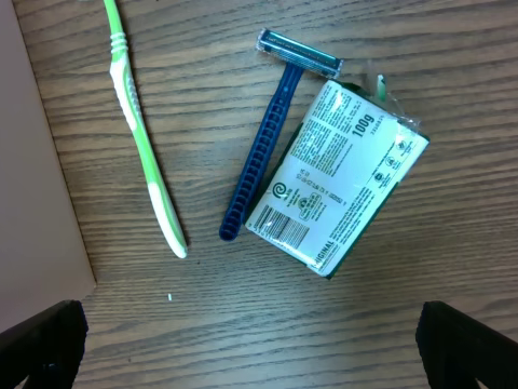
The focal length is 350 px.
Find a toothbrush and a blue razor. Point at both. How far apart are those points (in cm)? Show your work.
Toothbrush: at (121, 68), depth ≈ 18.9 cm
Blue razor: at (303, 57), depth ≈ 17.2 cm
Difference in the image plane ≈ 9.6 cm
Depth difference = 18.9 − 17.2 = 1.7 cm
Total distance = √(difference in the image plane² + depth difference²) = √(9.6² + 1.7²) = 9.7 cm
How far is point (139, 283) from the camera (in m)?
0.228
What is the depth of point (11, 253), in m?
0.163
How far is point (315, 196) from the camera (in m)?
0.174
